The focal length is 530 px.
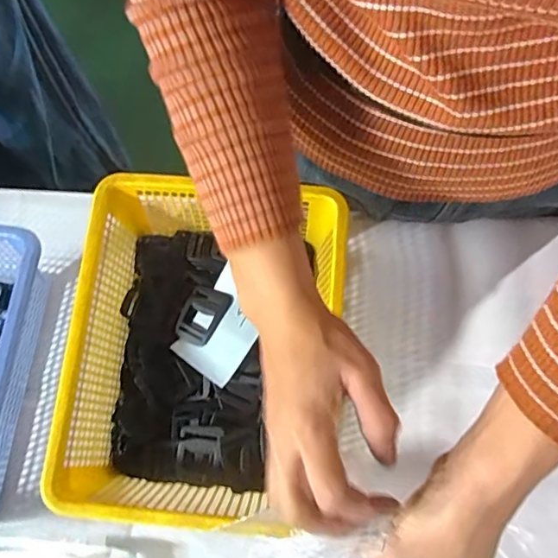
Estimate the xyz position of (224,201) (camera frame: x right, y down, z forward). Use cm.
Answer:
(-3.2, -4.4, 30.8)

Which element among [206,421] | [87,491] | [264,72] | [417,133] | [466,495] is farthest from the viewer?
[206,421]

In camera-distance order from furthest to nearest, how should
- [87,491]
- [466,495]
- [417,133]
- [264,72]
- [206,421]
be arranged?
[206,421] → [87,491] → [417,133] → [264,72] → [466,495]

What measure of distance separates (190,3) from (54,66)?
0.65m

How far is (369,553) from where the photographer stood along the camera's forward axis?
0.30m

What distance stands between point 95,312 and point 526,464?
0.32 meters

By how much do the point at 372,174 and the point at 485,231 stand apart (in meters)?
0.19

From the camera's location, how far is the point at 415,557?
0.930 feet

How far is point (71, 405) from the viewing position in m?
0.39

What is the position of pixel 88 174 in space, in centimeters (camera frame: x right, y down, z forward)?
(-37.4, -20.3, 103.8)

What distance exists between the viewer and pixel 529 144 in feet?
1.16

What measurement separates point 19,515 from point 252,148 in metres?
0.37

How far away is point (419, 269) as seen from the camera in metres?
0.51

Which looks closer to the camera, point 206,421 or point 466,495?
point 466,495

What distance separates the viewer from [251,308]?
31.6cm

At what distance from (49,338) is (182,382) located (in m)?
0.14

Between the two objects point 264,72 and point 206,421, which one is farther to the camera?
point 206,421

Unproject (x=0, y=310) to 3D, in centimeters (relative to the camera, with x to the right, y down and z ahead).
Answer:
(-26.4, 3.0, 49.2)

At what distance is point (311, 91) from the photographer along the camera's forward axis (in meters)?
0.36

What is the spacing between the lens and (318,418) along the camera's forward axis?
0.894 feet

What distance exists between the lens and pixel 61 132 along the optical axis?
3.029 ft

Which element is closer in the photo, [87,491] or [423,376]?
[87,491]

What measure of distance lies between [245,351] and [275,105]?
0.20m
